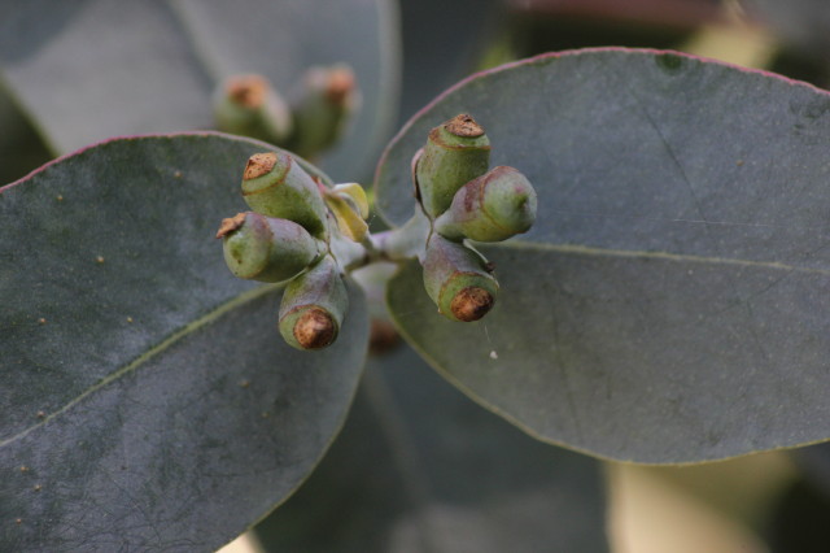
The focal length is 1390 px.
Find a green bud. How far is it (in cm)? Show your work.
Pixel: (490, 208)
Endpoints: (436, 230), (533, 190)
Size in the image = sqrt((533 - 436)**2 + (230 - 190)**2) = 105 px
Physical size ~ 1.0 cm
Depth = focal length * physical size / size in the image = 1390 * 1.0 / 105 = 13.2 cm
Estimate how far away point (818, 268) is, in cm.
14.2
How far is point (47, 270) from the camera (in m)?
0.144
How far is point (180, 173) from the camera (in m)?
0.150
